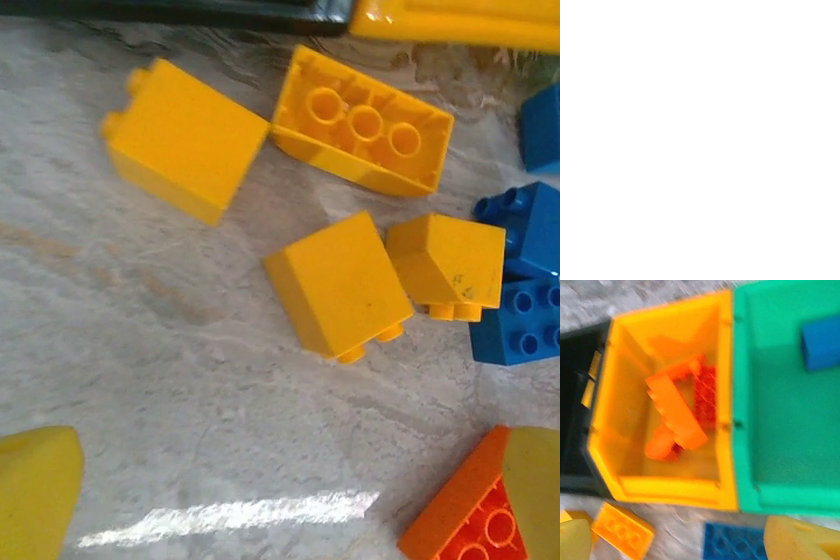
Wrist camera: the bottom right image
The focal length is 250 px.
sideways offset of the green bin near (803, 441) from fingertips: right 11.5 centimetres
Euclidean distance to the yellow-orange bin near (660, 489) from fingertips: 13.0 centimetres
fingertip approach offset of the green bin near (803, 441): 13.0 centimetres
